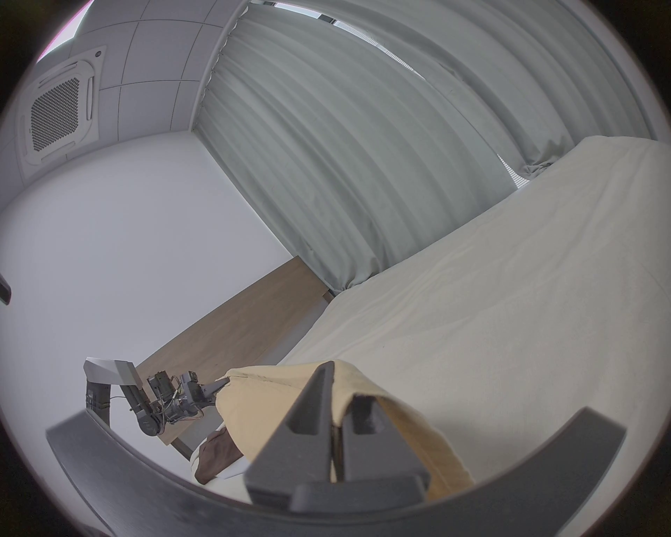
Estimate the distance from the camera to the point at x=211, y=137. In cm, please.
136
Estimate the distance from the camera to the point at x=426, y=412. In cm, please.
22
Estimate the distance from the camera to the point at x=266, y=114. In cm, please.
102
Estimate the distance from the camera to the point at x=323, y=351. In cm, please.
71
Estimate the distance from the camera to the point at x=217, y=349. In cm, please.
84
